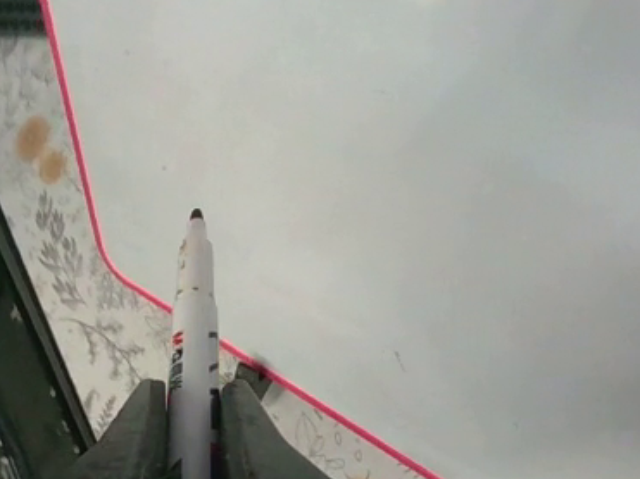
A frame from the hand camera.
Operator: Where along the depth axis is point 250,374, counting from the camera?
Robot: about 42.3cm
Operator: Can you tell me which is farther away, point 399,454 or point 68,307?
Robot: point 68,307
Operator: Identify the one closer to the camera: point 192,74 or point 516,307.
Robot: point 516,307
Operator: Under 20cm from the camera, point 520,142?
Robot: no
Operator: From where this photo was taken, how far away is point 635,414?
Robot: about 28.2cm
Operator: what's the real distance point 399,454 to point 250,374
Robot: about 9.3cm
